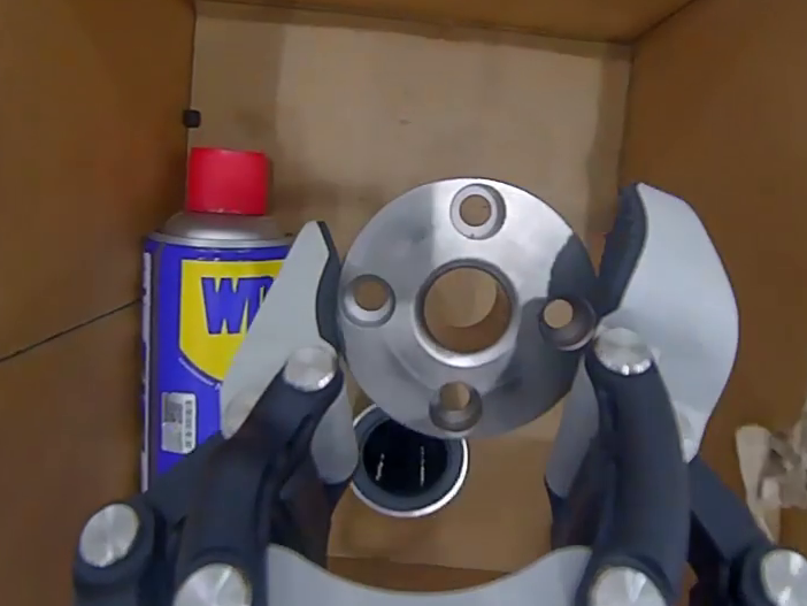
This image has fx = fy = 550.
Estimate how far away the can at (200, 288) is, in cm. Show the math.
True size ≈ 12.6 cm
Edges: (144, 435), (252, 153)
Size in pixels = sqrt((252 - 144)^2 + (435 - 153)^2) = 302 px
Distance = focal length * true size / size in pixels = 550 * 12.6 / 302 = 22.9 cm
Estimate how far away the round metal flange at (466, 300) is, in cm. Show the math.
True size ≈ 5.3 cm
Edges: (463, 178), (470, 435)
Size in pixels = sqrt((470 - 463)^2 + (435 - 178)^2) = 257 px
Distance = focal length * true size / size in pixels = 550 * 5.3 / 257 = 11.3 cm
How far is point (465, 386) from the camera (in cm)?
11.4
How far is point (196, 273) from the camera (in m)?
0.215
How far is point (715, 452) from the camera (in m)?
0.169
